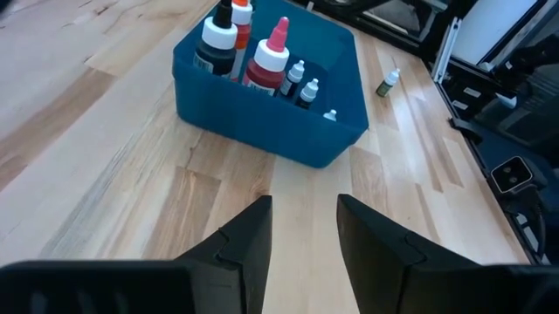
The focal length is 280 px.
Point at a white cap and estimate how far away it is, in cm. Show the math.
Location: (220, 37)
Edges: (203, 29), (236, 38)
Apparent size = sqrt((236 - 203)^2 + (38 - 29)^2) = 34 px
Physical size: about 2.7 cm
Depth = focal length * physical size / apparent size = 280 * 2.7 / 34 = 22.2 cm
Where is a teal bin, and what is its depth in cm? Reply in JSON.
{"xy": [258, 119], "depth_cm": 26.4}
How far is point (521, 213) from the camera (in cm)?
37.0
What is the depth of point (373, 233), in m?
0.073
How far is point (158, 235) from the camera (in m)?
0.202
